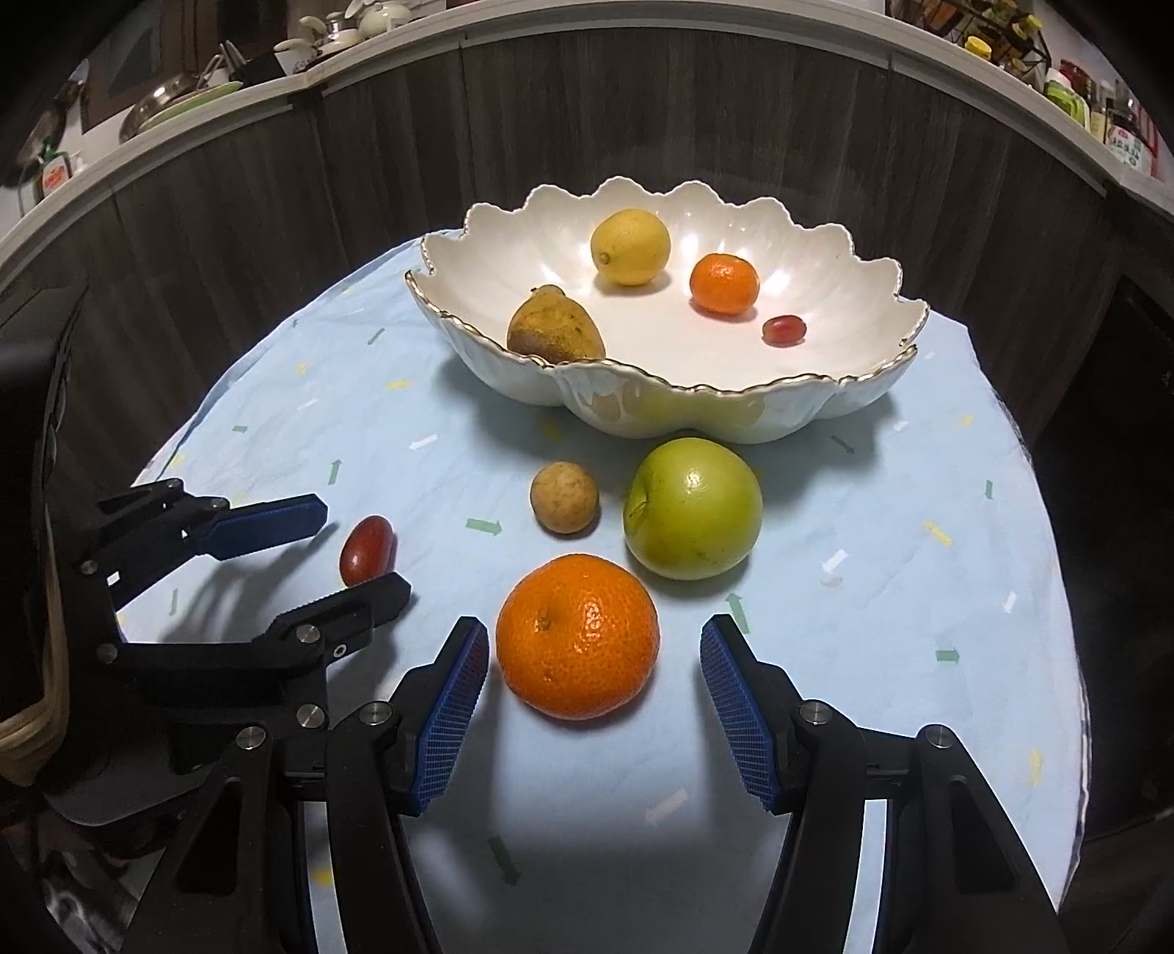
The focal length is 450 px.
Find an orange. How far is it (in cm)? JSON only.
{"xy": [577, 627], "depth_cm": 11.1}
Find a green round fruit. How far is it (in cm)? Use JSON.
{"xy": [695, 498], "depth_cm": 13.2}
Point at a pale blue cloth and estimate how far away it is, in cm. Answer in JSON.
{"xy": [356, 379], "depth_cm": 24.0}
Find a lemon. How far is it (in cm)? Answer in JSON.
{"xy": [629, 243], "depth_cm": 25.3}
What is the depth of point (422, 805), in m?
0.06
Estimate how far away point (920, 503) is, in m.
0.17
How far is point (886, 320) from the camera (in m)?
0.19
